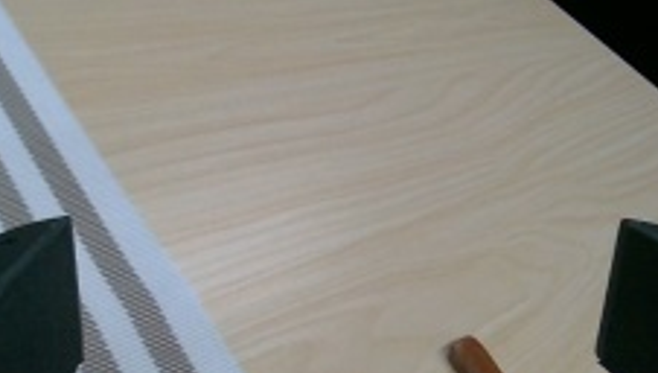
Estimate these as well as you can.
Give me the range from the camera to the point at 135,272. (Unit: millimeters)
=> 228
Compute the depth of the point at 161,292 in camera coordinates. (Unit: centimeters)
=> 22.7
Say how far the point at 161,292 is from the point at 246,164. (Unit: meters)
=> 0.085
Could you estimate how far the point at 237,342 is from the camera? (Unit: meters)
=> 0.226
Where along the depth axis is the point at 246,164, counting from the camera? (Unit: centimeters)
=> 29.2
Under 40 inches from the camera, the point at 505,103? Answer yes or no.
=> Yes.
